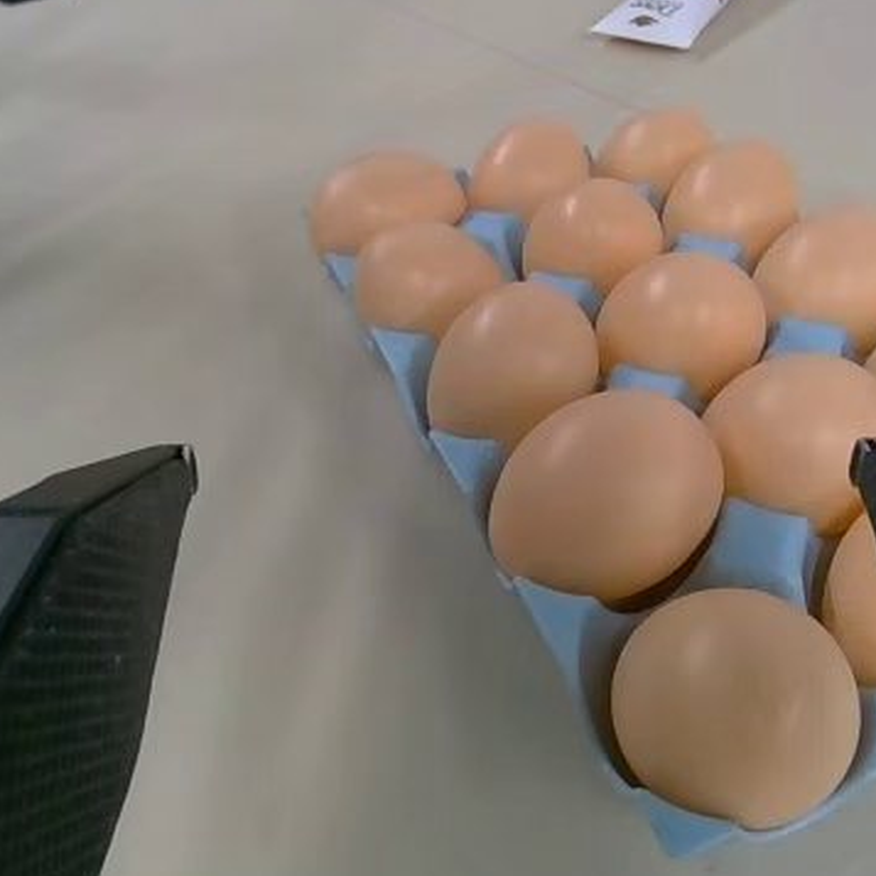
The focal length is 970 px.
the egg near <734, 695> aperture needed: 1.6 inches
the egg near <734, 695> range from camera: 6.3 inches
